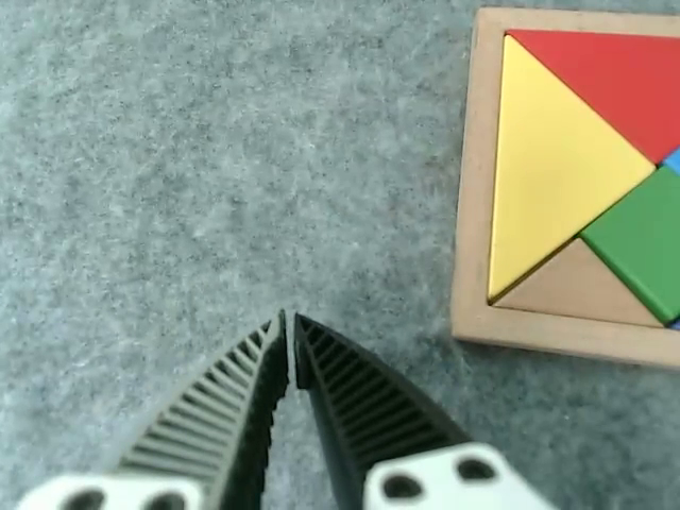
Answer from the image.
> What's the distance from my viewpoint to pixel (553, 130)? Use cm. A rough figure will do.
16
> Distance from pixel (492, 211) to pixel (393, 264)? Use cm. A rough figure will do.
4
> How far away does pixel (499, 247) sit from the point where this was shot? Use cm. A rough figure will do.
15
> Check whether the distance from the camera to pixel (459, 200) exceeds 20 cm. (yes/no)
No
